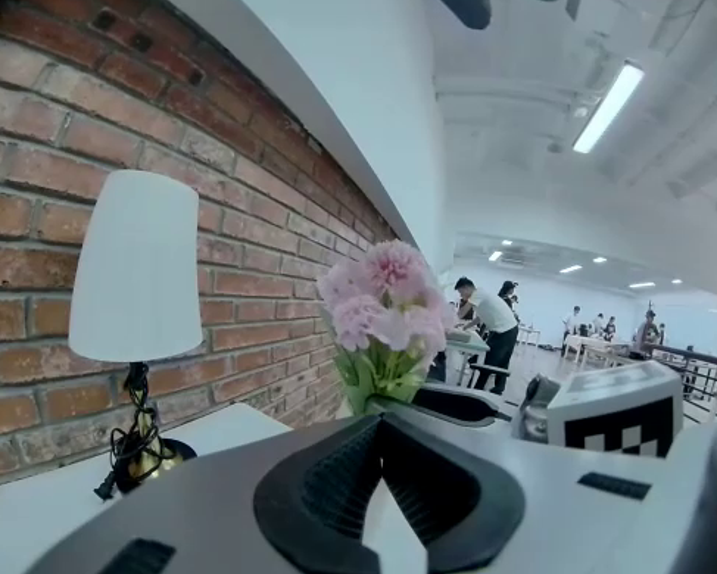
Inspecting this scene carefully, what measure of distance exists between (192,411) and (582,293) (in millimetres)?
6627

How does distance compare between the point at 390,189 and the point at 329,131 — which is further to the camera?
the point at 390,189

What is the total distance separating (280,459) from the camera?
2.46 inches

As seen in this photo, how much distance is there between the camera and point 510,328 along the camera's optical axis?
2.059 metres

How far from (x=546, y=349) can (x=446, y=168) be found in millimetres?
4844

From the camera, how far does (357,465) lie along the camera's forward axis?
78mm

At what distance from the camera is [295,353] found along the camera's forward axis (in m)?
0.645

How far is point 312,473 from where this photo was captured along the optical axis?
58mm

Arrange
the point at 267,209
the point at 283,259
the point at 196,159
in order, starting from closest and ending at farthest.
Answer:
1. the point at 196,159
2. the point at 267,209
3. the point at 283,259

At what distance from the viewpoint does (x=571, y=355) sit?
3.947 m

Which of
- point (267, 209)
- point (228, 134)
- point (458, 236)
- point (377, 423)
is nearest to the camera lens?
point (377, 423)

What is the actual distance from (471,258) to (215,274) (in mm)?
5493

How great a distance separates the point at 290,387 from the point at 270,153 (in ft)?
2.080

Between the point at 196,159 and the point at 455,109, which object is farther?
the point at 455,109

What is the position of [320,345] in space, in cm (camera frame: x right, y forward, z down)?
(-13.8, 77.0, 20.5)

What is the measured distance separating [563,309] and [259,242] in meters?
6.252

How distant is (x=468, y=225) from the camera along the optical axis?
2.910m

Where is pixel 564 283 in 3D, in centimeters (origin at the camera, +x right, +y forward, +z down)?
(485.0, 403.0, -20.2)

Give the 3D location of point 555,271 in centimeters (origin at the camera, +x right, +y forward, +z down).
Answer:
(462.0, 412.1, -47.4)

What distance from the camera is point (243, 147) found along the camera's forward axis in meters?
0.401

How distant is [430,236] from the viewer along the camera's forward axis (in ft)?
6.473

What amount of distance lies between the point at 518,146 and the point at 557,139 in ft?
1.559
